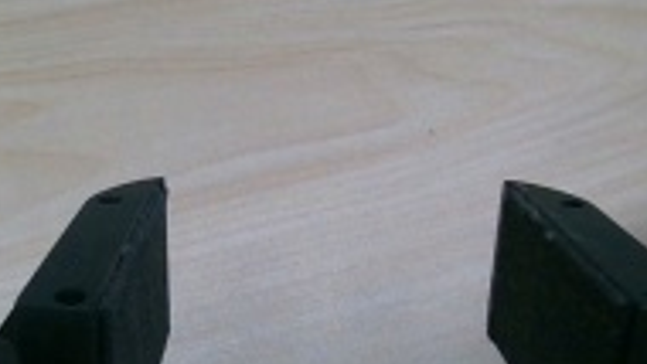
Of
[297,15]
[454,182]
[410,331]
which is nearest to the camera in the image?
[410,331]

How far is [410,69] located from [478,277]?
63 mm

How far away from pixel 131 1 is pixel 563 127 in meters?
0.119

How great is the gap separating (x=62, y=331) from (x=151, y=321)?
0.077ft

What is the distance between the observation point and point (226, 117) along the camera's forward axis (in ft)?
0.597

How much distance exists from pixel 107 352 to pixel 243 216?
3.55 inches

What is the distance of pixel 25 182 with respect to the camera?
164 mm

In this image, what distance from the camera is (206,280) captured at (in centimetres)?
15.4

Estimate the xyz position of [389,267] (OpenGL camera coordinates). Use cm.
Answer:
(1.4, -1.9, -16.1)

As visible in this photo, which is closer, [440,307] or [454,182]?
[440,307]

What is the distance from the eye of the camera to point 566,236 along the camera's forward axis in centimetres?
9.2

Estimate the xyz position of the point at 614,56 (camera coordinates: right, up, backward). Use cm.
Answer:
(8.0, 3.4, -21.1)

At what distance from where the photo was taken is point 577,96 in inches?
7.85

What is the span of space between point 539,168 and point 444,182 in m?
0.025

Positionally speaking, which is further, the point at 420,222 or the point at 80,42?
the point at 80,42

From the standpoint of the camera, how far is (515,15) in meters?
0.216

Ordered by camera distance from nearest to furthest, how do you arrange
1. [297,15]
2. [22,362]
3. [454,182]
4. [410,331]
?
[22,362] → [410,331] → [454,182] → [297,15]

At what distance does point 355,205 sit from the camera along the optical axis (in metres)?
0.170

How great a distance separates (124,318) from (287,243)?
82mm

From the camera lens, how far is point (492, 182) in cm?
17.9

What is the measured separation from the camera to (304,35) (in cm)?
20.2

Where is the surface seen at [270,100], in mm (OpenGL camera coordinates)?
(-13, 20, -187)

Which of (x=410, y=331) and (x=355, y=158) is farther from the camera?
(x=355, y=158)
